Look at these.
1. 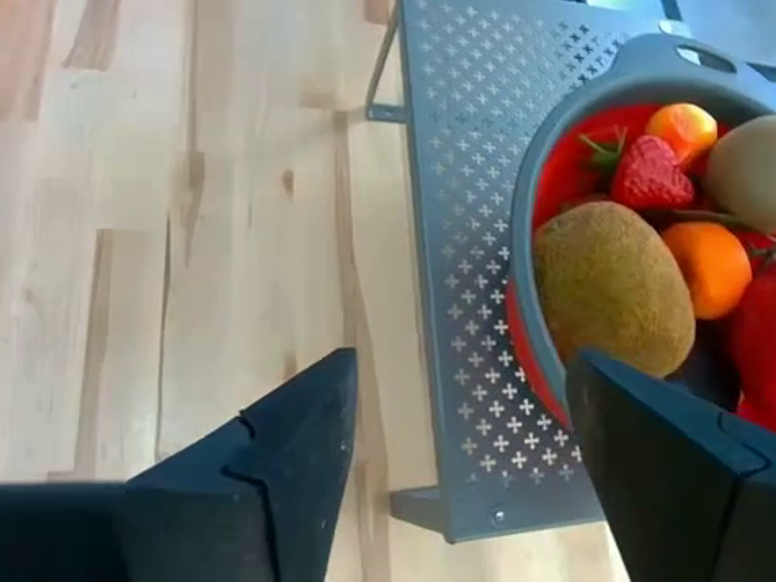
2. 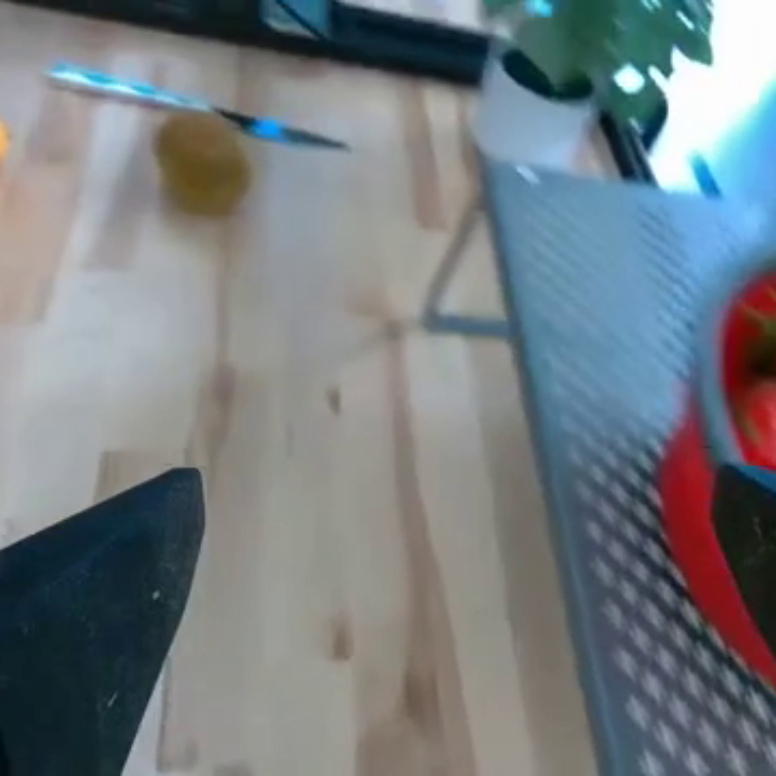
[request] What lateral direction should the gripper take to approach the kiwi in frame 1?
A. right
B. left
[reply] A
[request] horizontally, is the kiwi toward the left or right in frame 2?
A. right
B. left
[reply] B
